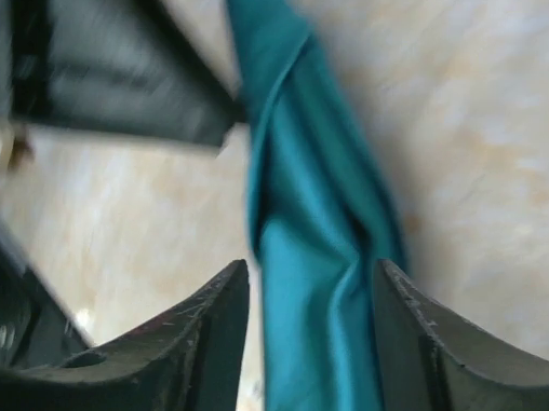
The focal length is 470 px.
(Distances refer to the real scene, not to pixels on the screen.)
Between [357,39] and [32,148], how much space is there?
1.097ft

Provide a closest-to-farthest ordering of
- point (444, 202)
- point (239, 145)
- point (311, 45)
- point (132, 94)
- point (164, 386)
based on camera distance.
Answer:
point (164, 386) < point (132, 94) < point (444, 202) < point (311, 45) < point (239, 145)

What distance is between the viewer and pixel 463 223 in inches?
8.38

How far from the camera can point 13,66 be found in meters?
0.179

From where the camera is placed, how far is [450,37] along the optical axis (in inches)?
8.91

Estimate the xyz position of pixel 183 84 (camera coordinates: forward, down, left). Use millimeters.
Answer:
(188, -48, 35)

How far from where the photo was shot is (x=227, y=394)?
111 millimetres

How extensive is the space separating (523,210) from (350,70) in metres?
0.121

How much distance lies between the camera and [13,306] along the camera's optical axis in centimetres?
42.5

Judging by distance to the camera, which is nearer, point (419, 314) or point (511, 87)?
point (419, 314)

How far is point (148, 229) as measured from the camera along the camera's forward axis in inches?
13.62

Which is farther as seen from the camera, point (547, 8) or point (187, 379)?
point (547, 8)

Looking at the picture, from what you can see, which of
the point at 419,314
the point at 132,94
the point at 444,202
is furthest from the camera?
the point at 444,202

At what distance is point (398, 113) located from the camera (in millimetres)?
239

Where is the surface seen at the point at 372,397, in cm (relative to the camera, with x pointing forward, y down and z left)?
(20.8, 8.7, -4.5)

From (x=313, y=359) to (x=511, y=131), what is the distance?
0.142m

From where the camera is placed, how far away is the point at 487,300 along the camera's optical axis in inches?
7.98

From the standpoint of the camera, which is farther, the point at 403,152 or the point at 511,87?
the point at 403,152

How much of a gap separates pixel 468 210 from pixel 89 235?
29.7 cm

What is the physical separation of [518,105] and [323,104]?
0.307ft

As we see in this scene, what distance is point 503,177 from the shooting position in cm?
20.4

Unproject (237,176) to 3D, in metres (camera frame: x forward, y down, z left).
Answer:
(0.301, -0.018, 0.023)

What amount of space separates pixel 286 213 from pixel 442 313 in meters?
0.146
